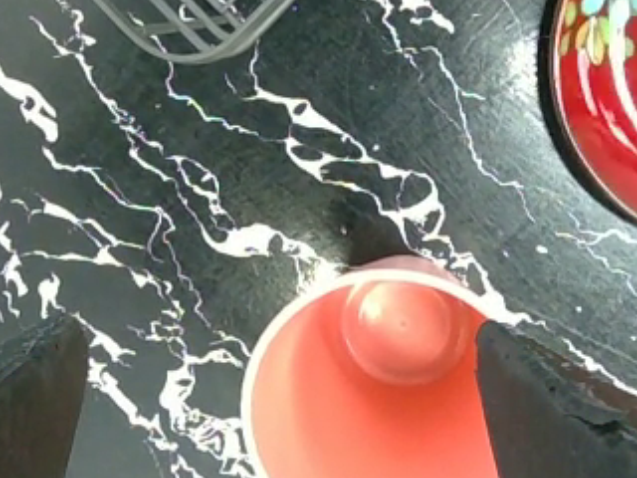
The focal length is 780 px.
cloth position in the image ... Not in view
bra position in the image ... Not visible
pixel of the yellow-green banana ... Yellow-green banana not visible
the pink cup seen at <375, 433> camera distance ... 300 millimeters
depth of the surface at <407, 114> ... 337 millimeters
